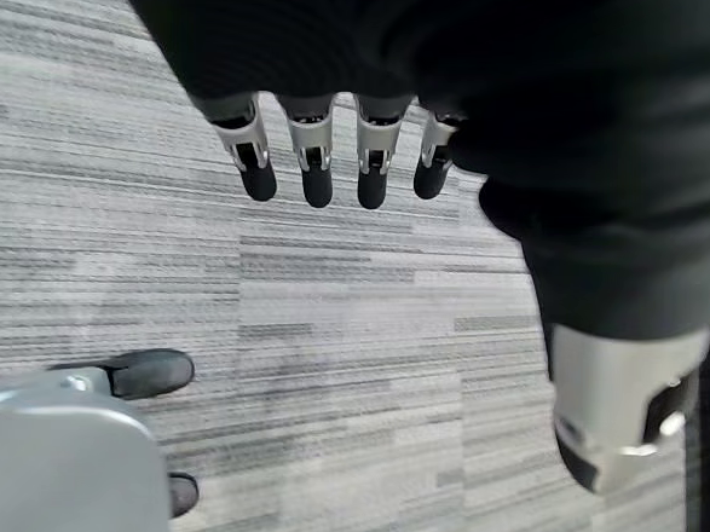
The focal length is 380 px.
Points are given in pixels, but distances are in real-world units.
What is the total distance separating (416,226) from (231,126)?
2.117 ft

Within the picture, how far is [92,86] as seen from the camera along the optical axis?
579 millimetres

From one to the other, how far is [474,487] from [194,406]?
0.577 metres

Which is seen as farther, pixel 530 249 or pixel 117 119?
pixel 117 119

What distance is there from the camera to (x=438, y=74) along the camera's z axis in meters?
0.063

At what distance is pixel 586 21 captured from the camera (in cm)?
4.6

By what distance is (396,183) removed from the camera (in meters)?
0.744

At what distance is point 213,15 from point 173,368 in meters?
0.576

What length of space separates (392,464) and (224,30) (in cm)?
74.5

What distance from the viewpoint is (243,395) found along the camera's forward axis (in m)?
0.602

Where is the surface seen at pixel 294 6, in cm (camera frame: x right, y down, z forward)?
(-1.0, -4.4, 6.7)

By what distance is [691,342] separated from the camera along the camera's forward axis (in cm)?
6.5

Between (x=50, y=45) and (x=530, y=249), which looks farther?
(x=50, y=45)

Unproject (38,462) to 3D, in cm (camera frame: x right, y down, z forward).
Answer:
(-17.3, 10.8, 20.6)

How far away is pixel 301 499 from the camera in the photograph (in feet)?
2.025

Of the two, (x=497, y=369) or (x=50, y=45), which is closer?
(x=50, y=45)

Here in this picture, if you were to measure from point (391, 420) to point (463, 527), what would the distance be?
0.289 metres

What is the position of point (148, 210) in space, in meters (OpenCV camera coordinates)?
(-0.311, -0.082, 0.588)

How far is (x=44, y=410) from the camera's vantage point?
20.5 cm

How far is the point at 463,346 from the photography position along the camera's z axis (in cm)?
77.1

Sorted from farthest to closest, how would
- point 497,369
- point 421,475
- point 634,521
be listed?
point 634,521 > point 497,369 > point 421,475

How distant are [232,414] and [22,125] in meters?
0.505

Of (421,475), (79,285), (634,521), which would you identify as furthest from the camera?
(634,521)
